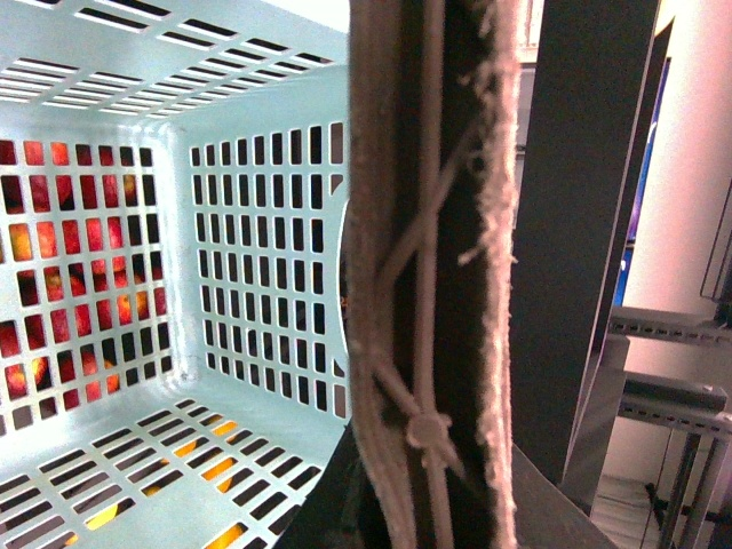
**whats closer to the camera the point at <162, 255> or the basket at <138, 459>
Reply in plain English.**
It's the basket at <138, 459>.

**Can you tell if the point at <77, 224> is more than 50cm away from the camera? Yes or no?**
no

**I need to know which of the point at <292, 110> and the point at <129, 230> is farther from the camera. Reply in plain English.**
It's the point at <129, 230>.

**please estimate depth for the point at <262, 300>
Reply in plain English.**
Somewhere near 33.5cm.

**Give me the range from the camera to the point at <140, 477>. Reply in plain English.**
28.3cm or so.

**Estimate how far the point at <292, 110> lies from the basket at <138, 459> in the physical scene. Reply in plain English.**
About 24.2cm.

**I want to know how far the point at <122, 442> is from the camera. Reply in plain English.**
30.7cm or so.

